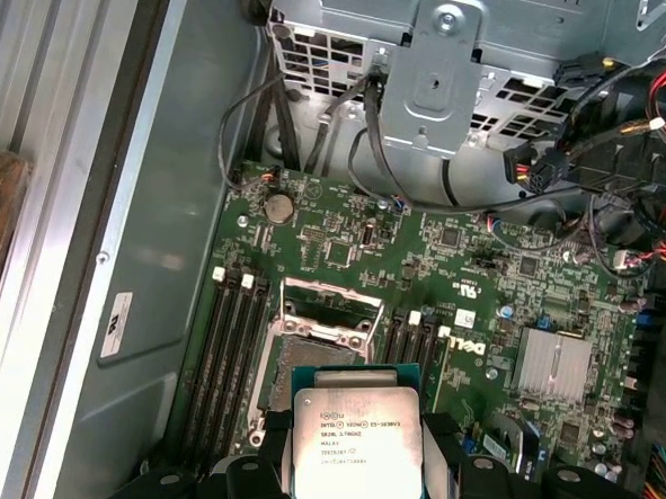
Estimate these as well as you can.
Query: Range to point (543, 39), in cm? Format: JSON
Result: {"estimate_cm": 24.3}
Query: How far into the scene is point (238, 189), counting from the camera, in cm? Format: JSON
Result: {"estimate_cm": 31.7}
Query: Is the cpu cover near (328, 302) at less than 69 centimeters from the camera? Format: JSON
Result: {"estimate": true}
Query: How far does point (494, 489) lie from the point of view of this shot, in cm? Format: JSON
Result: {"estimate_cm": 9.5}
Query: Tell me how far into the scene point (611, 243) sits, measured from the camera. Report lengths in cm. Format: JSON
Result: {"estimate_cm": 31.8}
